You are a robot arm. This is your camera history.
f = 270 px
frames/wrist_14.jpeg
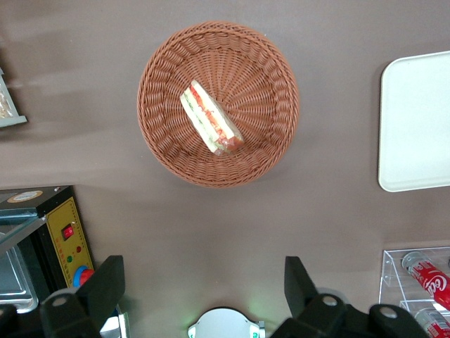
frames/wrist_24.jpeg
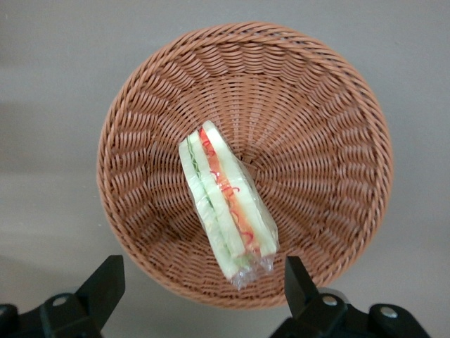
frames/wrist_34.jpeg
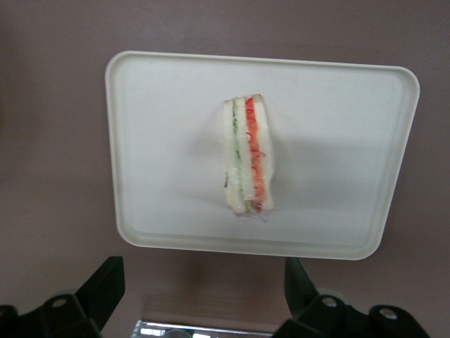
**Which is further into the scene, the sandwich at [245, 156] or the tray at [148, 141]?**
The tray

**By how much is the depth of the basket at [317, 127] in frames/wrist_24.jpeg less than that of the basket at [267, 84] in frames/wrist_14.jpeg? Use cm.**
21.7 centimetres

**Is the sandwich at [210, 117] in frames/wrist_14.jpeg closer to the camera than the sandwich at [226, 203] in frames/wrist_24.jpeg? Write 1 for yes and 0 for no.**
0

